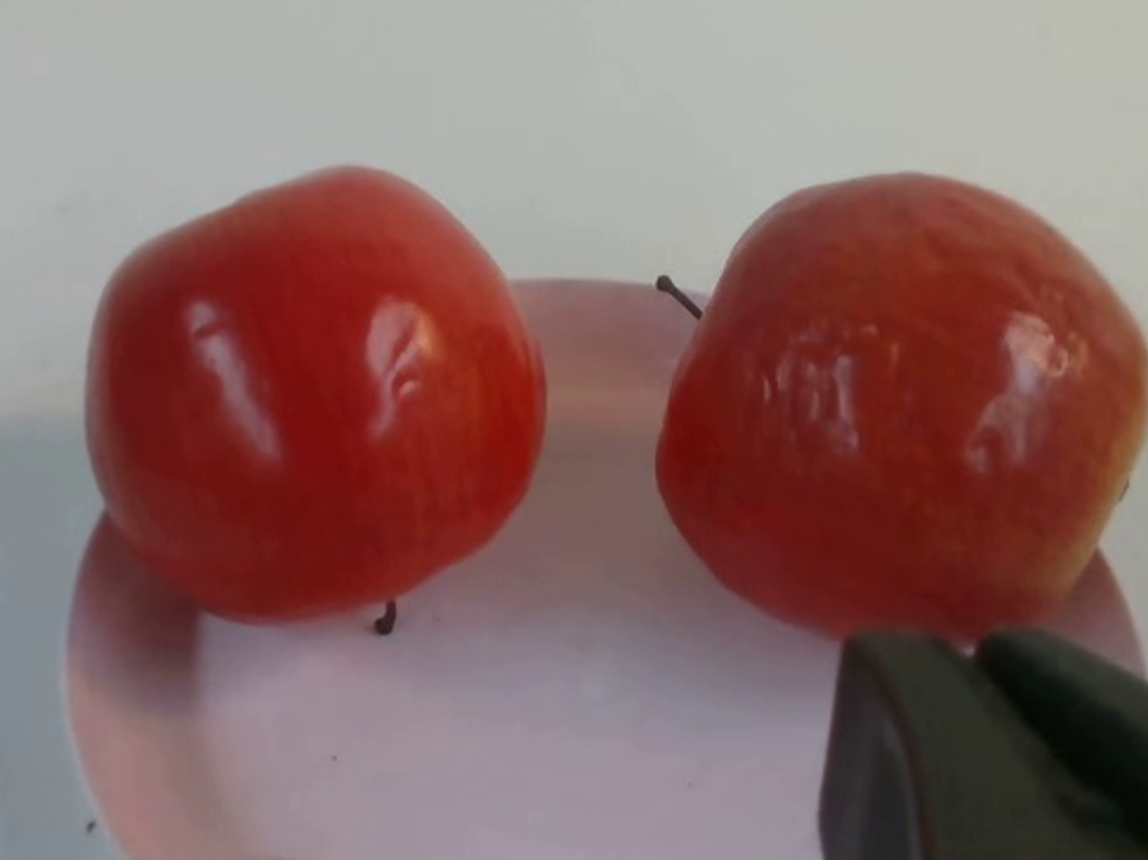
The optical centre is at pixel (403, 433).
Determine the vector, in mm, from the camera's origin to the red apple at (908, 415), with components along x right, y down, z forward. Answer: (69, -2, 196)
